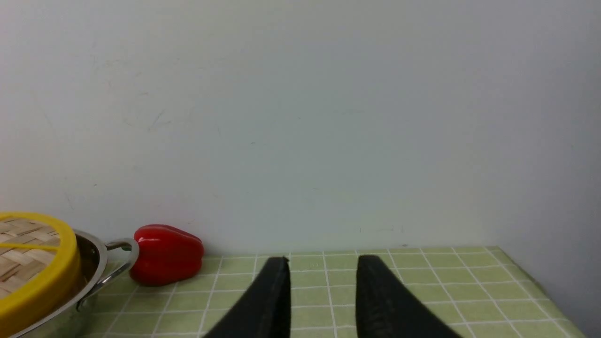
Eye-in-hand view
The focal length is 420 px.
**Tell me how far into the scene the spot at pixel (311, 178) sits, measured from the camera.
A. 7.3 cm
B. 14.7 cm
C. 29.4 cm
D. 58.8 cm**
D.

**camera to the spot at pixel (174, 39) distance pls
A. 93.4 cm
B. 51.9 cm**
B.

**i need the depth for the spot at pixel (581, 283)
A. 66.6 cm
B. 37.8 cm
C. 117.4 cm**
A.

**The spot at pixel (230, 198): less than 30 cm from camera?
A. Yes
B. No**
B.

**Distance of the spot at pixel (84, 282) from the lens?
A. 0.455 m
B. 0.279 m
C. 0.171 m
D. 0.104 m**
A.

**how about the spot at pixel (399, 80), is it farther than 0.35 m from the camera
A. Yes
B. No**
A.

